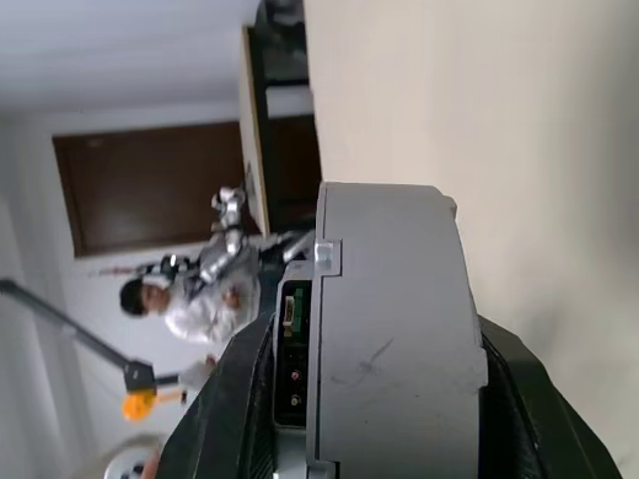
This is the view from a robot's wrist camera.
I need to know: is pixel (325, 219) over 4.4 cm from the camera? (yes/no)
Yes

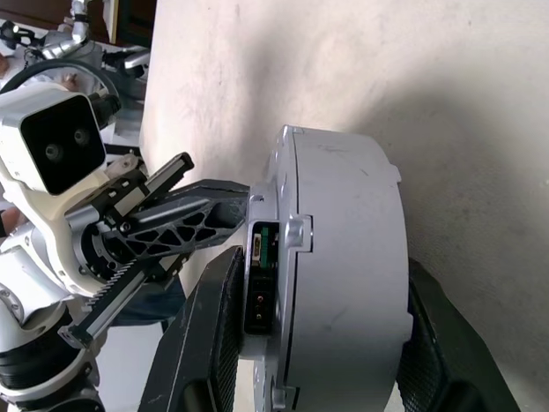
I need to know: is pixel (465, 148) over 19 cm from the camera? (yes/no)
No

